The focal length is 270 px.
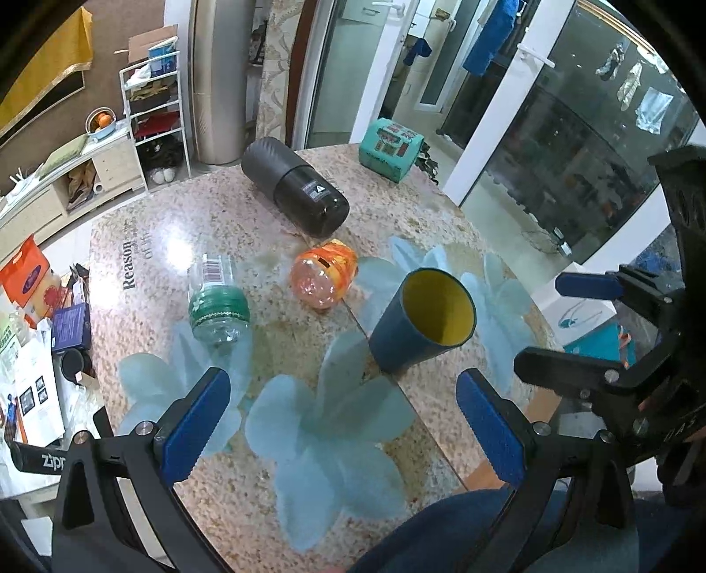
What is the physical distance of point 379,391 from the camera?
0.292m

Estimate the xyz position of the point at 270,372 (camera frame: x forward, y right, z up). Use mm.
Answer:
(276, -83, -86)

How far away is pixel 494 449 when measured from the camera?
0.070 meters

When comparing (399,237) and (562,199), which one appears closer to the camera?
(399,237)

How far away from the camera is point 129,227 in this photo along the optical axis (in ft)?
1.049

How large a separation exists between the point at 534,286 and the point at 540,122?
129.0cm

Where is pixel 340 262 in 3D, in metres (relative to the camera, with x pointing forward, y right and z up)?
(0.290, -0.008, 0.033)

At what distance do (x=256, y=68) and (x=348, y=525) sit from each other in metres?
2.036

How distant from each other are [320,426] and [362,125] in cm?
127.1

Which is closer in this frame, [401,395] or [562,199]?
[401,395]

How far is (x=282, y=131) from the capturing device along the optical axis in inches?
58.17

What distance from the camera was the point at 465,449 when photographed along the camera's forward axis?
272mm

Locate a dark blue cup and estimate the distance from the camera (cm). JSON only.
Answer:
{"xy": [410, 334], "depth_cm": 22.0}

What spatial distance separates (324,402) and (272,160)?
0.326m

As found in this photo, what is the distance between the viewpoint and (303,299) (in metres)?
0.321

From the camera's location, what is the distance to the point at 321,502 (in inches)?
8.52

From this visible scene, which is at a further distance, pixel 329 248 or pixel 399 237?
pixel 399 237

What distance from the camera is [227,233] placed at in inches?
13.92
